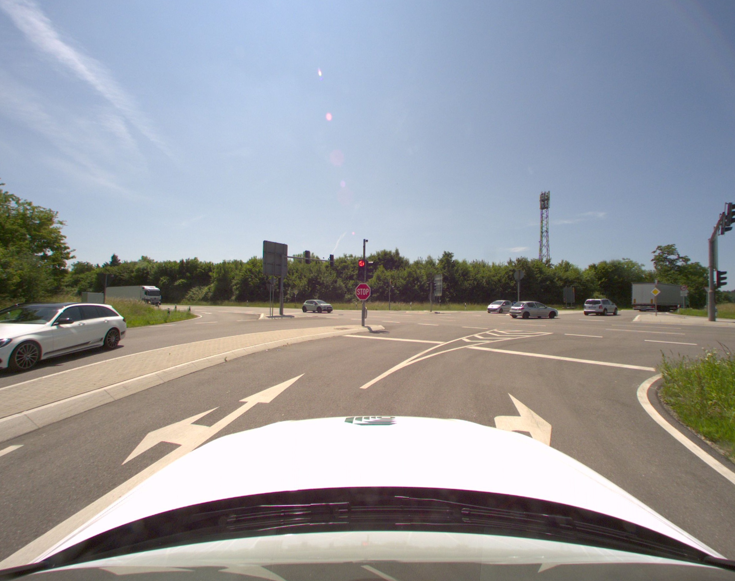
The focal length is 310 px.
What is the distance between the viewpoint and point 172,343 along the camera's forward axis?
1104cm

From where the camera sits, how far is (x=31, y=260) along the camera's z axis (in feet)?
62.0

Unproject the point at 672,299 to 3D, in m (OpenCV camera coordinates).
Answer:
(44.36, 1.30, 45.29)

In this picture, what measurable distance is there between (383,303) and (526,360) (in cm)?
4022

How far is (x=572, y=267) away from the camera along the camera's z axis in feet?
227

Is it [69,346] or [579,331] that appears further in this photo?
[579,331]

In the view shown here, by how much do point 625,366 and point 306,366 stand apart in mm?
7797

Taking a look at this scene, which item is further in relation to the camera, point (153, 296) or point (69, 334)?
point (153, 296)

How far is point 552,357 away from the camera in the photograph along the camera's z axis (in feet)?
28.2

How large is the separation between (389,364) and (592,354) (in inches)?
258

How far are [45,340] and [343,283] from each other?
58.4 metres

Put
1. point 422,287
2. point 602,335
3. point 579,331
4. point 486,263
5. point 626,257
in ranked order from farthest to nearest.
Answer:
point 626,257 → point 486,263 → point 422,287 → point 579,331 → point 602,335

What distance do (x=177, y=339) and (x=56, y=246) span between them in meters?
21.3

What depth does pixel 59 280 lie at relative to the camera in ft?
75.4

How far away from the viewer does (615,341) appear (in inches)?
494

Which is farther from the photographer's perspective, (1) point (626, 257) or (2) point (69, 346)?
(1) point (626, 257)

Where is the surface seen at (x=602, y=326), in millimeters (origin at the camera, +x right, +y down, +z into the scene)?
(14137, 2157, 18670)

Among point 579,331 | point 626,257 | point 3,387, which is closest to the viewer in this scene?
point 3,387

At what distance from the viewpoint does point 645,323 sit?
20.8 meters

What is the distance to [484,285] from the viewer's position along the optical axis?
60.8 meters

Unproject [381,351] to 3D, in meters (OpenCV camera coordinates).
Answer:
(0.41, 1.80, 9.24)

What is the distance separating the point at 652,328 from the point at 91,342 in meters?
25.7

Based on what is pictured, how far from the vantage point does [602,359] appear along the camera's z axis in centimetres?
846
